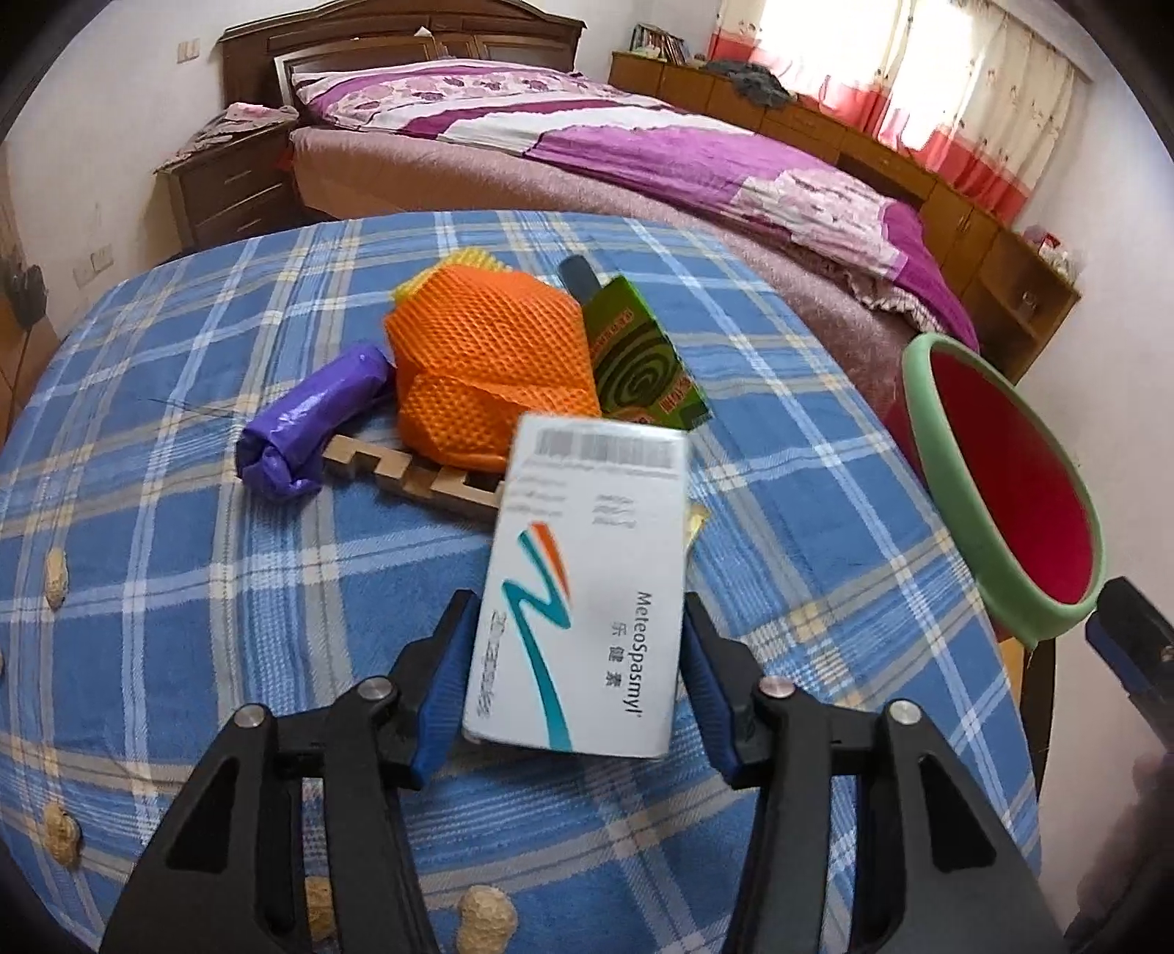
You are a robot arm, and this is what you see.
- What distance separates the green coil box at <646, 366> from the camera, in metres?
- About 0.170 metres.
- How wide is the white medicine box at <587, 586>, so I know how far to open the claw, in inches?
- Around 1.9 inches across.
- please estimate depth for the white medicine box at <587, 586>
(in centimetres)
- About 10.6 centimetres.
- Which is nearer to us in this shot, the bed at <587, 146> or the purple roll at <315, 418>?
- The purple roll is nearer.
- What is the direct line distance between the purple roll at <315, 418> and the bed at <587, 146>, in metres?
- Close to 0.856 metres.
